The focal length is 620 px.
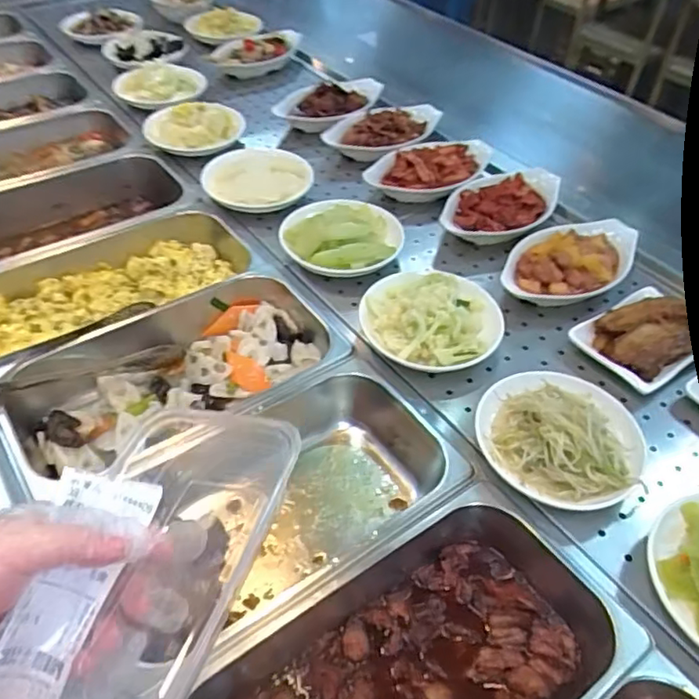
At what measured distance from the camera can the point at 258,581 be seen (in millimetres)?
532

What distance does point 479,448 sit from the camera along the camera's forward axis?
550 mm

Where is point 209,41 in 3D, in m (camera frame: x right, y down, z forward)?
(-0.262, -0.575, 1.164)

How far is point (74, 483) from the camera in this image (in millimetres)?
337

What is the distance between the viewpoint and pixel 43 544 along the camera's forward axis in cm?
30.3

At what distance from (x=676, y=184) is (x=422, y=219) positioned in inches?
48.98

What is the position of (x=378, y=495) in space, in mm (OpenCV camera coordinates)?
(27, 138, 590)

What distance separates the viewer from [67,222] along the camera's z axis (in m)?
0.864

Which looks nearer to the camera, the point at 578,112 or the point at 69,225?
the point at 69,225

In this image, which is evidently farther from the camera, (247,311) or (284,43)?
(284,43)

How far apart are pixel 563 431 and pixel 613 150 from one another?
1.432 m

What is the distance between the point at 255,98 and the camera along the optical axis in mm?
1039

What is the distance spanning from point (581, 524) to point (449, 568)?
0.371ft

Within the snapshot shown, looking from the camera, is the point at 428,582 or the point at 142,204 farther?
the point at 142,204

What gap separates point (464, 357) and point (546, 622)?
9.57 inches

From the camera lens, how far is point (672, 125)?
164.9cm

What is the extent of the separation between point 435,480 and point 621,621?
17.4cm

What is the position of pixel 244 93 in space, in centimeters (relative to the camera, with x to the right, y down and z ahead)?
(-17.5, -42.8, 104.1)

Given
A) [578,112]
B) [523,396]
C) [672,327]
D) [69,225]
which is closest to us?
[523,396]

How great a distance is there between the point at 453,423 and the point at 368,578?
16.1cm

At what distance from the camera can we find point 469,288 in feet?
2.205

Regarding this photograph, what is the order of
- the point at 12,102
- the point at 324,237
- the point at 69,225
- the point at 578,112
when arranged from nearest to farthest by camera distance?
the point at 324,237, the point at 69,225, the point at 12,102, the point at 578,112

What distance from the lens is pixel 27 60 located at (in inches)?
43.31
